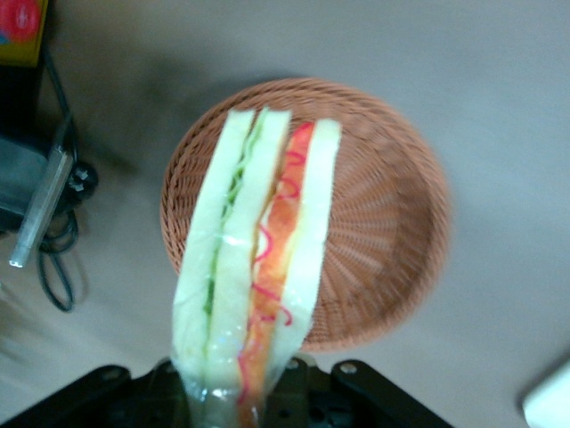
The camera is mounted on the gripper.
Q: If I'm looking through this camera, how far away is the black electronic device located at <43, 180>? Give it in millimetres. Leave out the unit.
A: 345
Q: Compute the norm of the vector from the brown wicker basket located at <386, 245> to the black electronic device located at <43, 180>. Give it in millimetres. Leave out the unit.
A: 364
